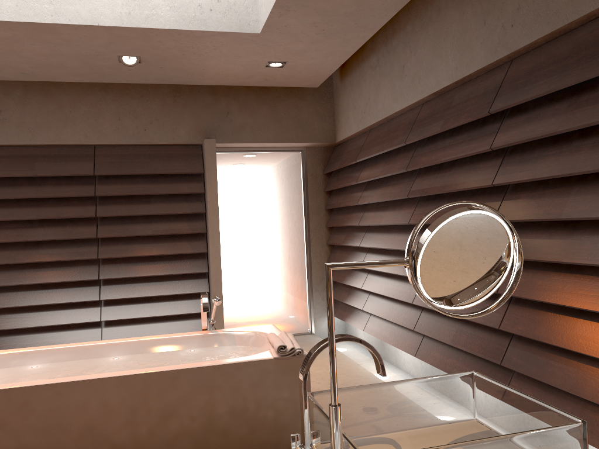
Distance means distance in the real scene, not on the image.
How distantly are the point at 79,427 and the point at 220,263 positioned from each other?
8.12ft

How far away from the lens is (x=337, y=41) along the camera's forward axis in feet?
12.4

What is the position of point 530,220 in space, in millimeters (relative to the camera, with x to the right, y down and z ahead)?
(1094, -21, 2459)

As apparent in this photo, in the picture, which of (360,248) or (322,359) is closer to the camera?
(322,359)

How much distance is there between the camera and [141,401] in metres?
2.47

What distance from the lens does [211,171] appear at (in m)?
4.78

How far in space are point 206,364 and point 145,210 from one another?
8.48ft

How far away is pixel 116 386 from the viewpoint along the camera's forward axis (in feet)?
8.01

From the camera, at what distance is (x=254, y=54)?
400 centimetres

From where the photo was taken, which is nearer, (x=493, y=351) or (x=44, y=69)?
(x=493, y=351)

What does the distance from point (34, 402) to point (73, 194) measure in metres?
2.66

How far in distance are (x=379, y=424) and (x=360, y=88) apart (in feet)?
12.8

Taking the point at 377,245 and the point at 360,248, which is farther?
the point at 360,248

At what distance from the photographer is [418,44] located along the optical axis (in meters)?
3.58

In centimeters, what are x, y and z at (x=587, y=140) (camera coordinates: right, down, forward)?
(122, -36, 220)

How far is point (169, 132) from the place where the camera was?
4932 mm

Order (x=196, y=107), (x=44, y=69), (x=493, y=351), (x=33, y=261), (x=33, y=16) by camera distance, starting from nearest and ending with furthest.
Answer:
(x=493, y=351) < (x=33, y=16) < (x=44, y=69) < (x=33, y=261) < (x=196, y=107)

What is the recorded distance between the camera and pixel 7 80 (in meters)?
4.36

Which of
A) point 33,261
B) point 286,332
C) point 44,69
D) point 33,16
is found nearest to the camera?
point 33,16

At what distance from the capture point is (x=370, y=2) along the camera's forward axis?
10.3 ft

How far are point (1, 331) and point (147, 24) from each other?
3.01 meters

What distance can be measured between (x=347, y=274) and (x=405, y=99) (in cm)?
194

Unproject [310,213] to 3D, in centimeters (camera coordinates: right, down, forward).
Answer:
(12, -12, 554)
